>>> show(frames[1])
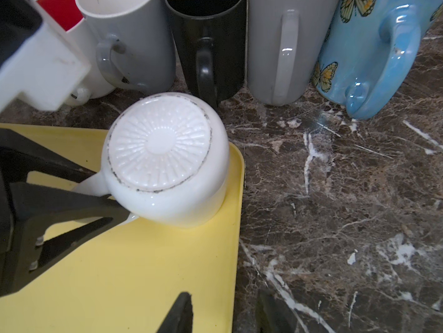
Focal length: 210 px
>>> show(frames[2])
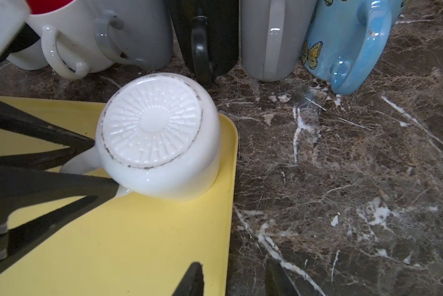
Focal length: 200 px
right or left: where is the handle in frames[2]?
Right
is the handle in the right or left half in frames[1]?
Right
